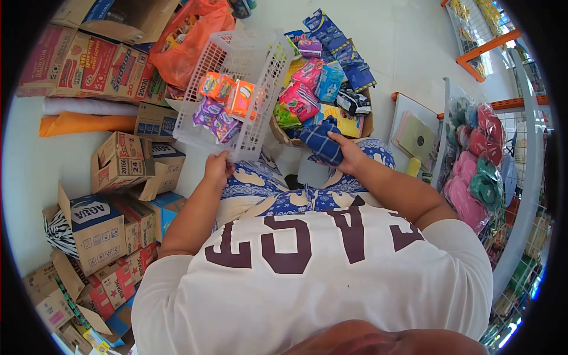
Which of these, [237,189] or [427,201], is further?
[237,189]

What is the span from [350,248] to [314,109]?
21.90 inches

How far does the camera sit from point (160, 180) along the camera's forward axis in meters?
0.90

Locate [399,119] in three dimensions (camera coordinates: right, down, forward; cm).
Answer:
(64.3, -31.0, 80.2)

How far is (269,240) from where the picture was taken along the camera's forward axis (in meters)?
0.19

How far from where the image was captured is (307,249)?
175 millimetres

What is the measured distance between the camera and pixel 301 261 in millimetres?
166

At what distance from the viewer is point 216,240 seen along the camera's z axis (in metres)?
0.21

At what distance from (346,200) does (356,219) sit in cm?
14.7

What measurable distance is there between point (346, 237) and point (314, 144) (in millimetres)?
309

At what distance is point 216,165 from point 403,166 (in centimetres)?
93.6

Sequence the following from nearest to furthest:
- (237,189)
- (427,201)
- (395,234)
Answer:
1. (395,234)
2. (427,201)
3. (237,189)

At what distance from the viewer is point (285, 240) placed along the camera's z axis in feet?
0.60

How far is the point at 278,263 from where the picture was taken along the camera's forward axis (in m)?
0.17

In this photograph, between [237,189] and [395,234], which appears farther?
[237,189]

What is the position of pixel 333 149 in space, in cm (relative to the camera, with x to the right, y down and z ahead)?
(13.1, -6.7, 44.3)

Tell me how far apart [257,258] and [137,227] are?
101.4 cm

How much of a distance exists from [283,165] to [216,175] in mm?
638

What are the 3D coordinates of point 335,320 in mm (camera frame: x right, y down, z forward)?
(47, 125, 116)

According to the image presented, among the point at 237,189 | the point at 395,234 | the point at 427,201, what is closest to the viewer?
the point at 395,234

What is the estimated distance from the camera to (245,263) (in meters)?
0.17

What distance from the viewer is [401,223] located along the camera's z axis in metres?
0.18
